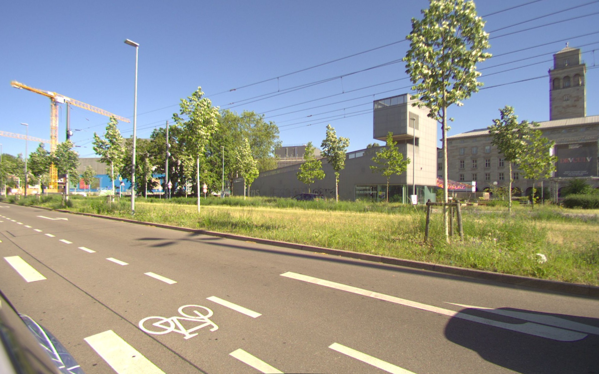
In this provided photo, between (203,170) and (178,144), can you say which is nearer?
(203,170)

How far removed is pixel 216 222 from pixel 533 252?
968 cm

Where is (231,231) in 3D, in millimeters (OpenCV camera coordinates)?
(-2050, 1433, 10022)

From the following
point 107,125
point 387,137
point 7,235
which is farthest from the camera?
point 387,137

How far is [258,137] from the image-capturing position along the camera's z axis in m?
77.7

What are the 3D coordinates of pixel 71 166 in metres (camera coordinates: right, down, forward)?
(-19.08, -1.62, 26.60)

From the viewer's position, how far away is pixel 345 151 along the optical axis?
72.0 ft

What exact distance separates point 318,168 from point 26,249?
3535cm

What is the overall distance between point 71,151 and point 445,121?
29778 millimetres

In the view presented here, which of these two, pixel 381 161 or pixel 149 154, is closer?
pixel 381 161

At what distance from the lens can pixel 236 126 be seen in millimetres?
76893

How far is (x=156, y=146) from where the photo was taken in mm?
70275

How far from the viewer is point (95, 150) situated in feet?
64.1

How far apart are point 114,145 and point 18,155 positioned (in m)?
31.3

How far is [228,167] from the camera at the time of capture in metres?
65.0

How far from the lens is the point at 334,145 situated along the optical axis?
21.7 meters

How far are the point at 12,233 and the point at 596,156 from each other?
5425 cm

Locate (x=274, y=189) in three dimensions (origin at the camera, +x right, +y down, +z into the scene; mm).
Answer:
(-3672, 500, 54741)

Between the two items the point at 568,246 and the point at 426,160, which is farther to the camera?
the point at 426,160

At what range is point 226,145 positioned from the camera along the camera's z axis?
203 ft

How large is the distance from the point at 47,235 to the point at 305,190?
40.1 m

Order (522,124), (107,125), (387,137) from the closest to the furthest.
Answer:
1. (522,124)
2. (107,125)
3. (387,137)

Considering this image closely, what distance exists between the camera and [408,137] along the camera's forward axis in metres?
39.4
